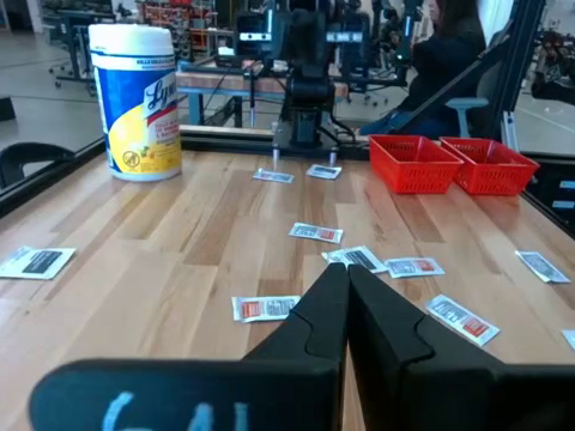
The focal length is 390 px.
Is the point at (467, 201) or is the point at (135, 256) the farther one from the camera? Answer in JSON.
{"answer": "point at (467, 201)"}

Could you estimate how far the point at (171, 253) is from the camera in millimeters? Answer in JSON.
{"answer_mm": 432}

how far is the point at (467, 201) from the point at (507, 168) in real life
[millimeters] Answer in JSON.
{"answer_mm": 80}

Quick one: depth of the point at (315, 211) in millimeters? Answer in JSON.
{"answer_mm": 539}

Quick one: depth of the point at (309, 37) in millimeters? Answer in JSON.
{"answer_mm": 513}

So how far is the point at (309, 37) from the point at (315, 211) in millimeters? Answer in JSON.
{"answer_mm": 231}

